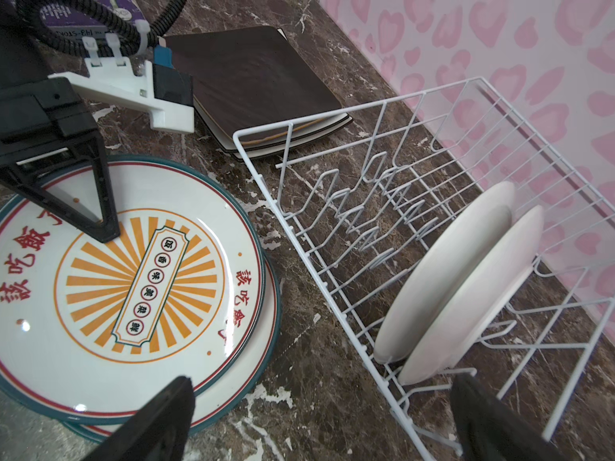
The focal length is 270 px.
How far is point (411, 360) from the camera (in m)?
0.200
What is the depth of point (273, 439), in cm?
24.2
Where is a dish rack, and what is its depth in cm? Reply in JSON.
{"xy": [364, 220], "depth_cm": 38.7}
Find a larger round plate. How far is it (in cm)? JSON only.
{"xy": [217, 401], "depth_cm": 22.5}
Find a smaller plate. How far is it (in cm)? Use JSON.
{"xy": [502, 272], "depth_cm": 18.3}
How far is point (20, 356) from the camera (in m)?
0.187
